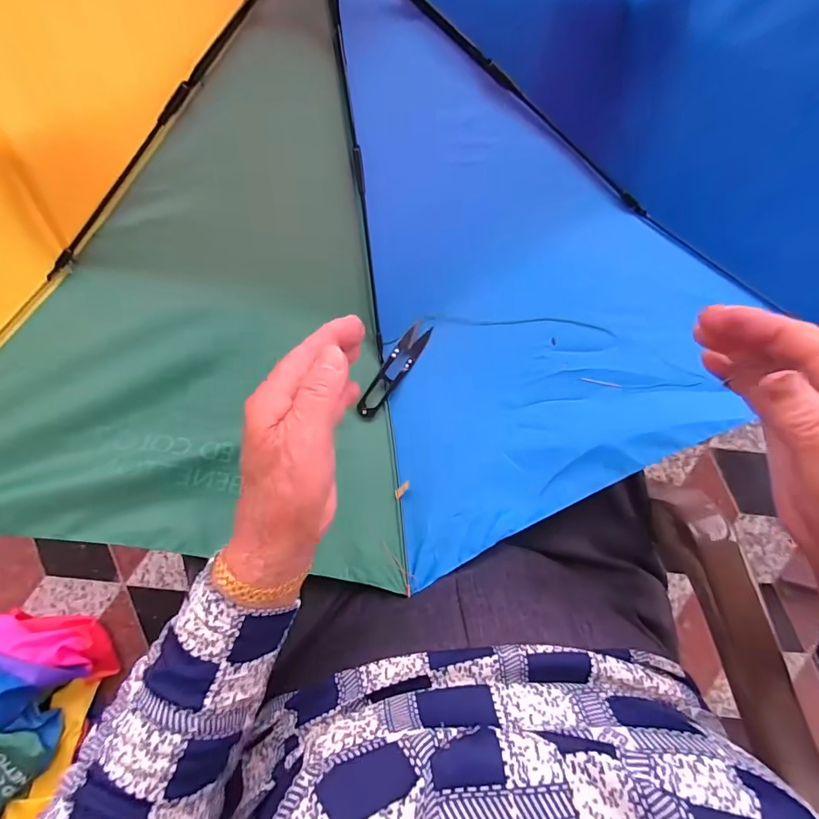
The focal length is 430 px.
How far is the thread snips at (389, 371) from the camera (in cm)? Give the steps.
Opposite edges: (429, 327), (365, 420)
Physical size: about 10.5 cm
Size in the image = sqrt((429 - 365)^2 + (420 - 327)^2) = 113 px
Depth = focal length * physical size / size in the image = 430 * 10.5 / 113 = 40.0 cm
